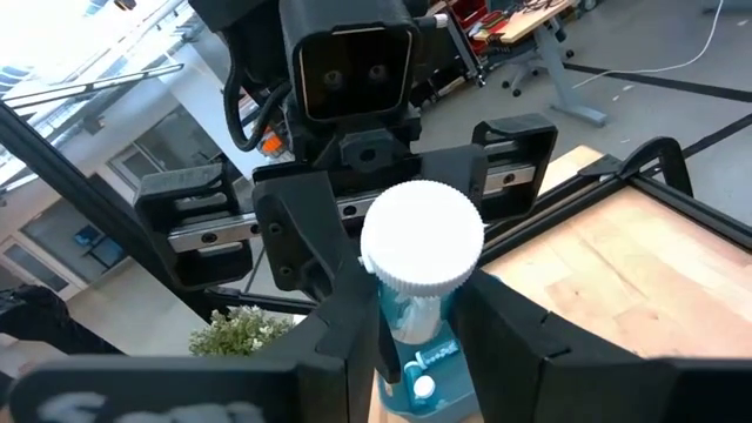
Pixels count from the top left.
**Before the grasp: does the white cap @ 421,236 fit within a 2.3 in grip aperture?**
Yep

**How far is the white cap @ 421,236 from where the picture was taken?**
About 3.2 in

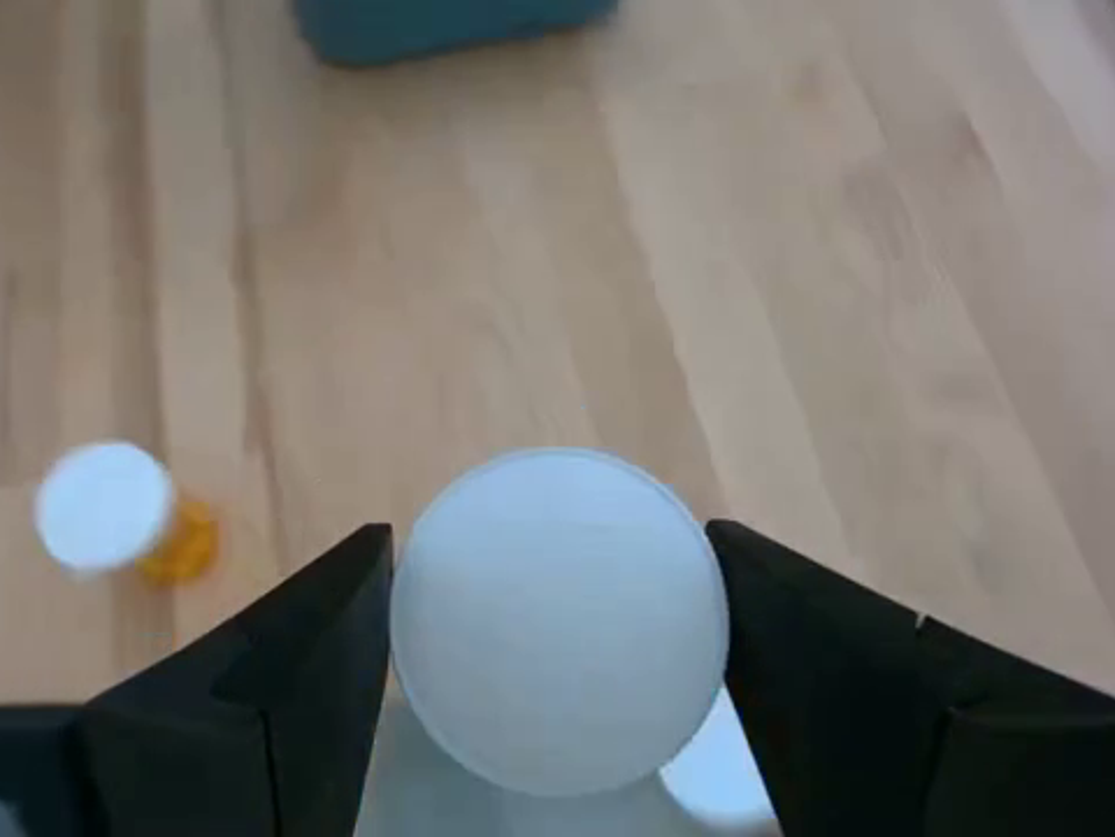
**How far is the white cap @ 105,498 from where the picture was taken?**
About 10.1 in

